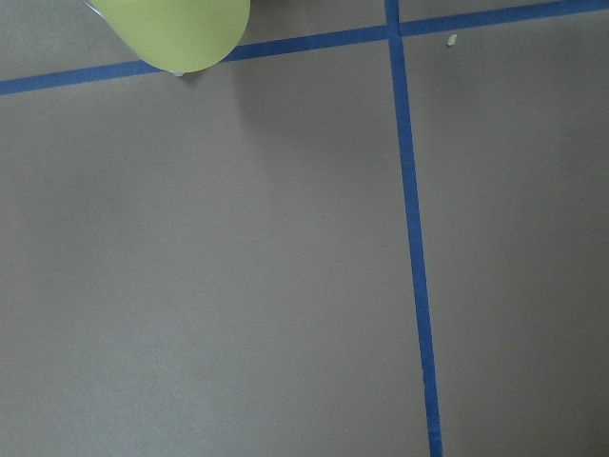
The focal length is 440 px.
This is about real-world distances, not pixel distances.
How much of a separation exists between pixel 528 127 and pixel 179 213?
0.866 feet

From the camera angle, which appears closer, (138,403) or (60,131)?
(60,131)

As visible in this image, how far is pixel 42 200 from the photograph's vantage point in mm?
339

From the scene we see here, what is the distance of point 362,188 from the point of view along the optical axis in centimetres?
32.8

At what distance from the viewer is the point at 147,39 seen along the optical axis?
20.5 cm

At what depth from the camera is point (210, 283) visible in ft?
1.119

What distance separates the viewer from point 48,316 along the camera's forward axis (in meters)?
0.350

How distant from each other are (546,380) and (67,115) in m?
0.416

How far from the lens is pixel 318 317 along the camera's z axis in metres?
0.341

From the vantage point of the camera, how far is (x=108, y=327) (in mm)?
349

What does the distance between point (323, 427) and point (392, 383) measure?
0.066m

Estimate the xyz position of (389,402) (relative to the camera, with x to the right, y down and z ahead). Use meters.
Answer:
(0.066, 0.134, 0.346)

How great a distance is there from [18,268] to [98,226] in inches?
2.93

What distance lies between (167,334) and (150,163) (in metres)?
0.133

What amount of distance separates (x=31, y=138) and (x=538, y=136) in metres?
0.375

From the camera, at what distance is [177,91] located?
325 mm

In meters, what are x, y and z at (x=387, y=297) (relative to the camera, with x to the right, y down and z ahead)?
(0.063, 0.050, 0.337)

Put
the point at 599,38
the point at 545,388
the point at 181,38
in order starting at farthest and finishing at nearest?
1. the point at 545,388
2. the point at 599,38
3. the point at 181,38

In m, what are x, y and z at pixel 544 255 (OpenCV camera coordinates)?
(0.178, 0.018, 0.328)

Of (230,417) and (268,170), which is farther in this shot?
(230,417)

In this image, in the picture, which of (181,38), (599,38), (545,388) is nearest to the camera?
(181,38)

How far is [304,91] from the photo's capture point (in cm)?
32.2
